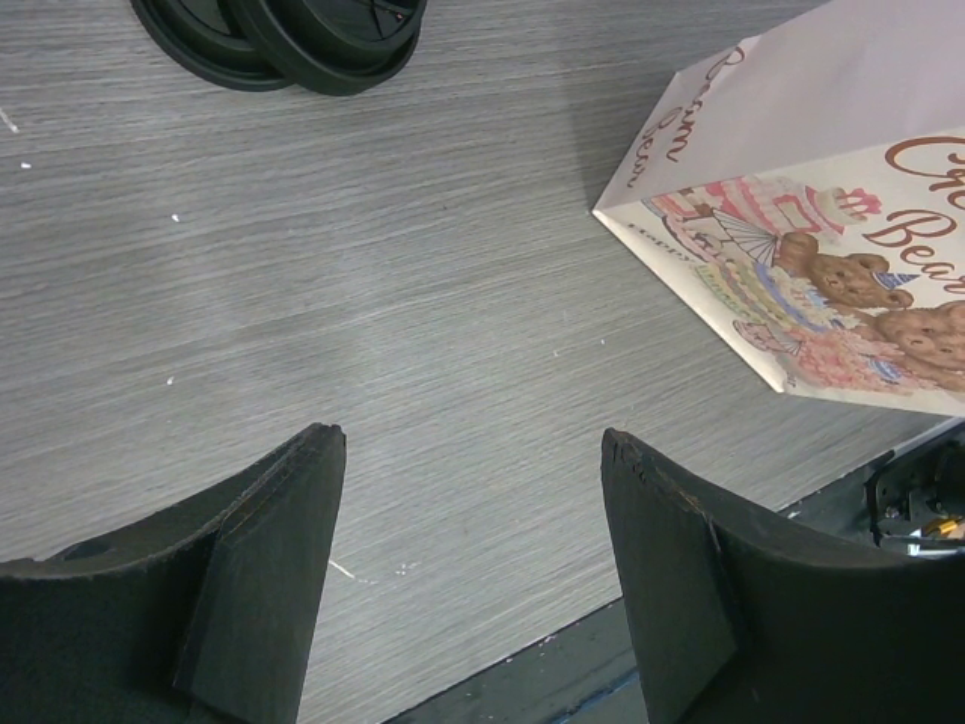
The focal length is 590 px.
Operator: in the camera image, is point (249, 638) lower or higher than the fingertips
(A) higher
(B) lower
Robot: B
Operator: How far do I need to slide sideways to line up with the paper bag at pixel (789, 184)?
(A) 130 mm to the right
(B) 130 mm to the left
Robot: A
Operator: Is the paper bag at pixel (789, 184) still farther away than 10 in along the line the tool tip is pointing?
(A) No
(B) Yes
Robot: A
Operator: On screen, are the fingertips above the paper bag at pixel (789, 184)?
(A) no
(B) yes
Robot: A
